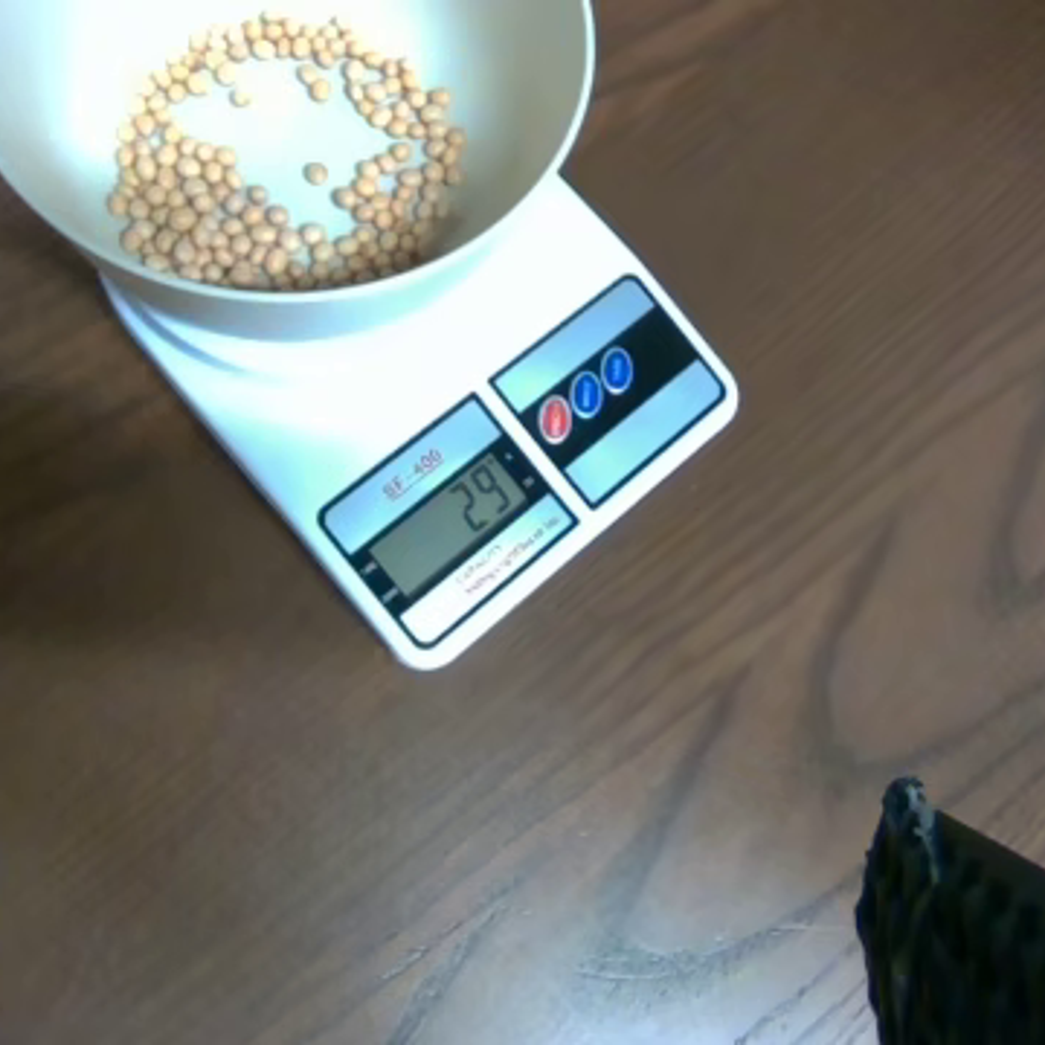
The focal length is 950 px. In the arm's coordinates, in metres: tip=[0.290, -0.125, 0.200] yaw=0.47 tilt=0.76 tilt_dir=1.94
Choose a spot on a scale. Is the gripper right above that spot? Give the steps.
Scale: at (457, 436)
Going straight down, the gripper lands at: (362, 825)
Offset right in the image ≈ 0.027 m
Offset up in the image ≈ 0.121 m
Image right, in the arm's axes = (cos(yaw), sin(yaw)) = (cos(0.47), sin(0.47)) = (0.892, 0.453)
Image up, in the arm's axes = (-sin(yaw), cos(yaw)) = (-0.453, 0.892)
Move = offset right · image right + offset up · image up = 0.027 · (0.892, 0.453) + 0.121 · (-0.453, 0.892) = (-0.031, 0.120) m
New position = tip + move = (0.290, -0.125) + (-0.031, 0.120) = (0.259, -0.005) m
Distance to move = √((-0.031)² + 0.120²) = 0.124 m
Lined up (within 0.02 m)? 0.124 ≥ 0.02, so no
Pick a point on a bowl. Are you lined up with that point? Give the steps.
Bowl: at (56, 59)
Going straight down, the gripper lands at: (362, 825)
Offset right in the image ≈ -0.097 m
Offset up in the image ≈ 0.214 m
Image right, in the arm's axes = (cos(yaw), sin(yaw)) = (cos(0.47), sin(0.47)) = (0.892, 0.453)
Image up, in the arm's axes = (-sin(yaw), cos(yaw)) = (-0.453, 0.892)
Move = offset right · image right + offset up · image up = -0.097 · (0.892, 0.453) + 0.214 · (-0.453, 0.892) = (-0.183, 0.147) m
New position = tip + move = (0.290, -0.125) + (-0.183, 0.147) = (0.107, 0.022) m
Distance to move = √((-0.183)² + 0.147²) = 0.235 m
Lined up (within 0.02 m)? 0.235 ≥ 0.02, so no
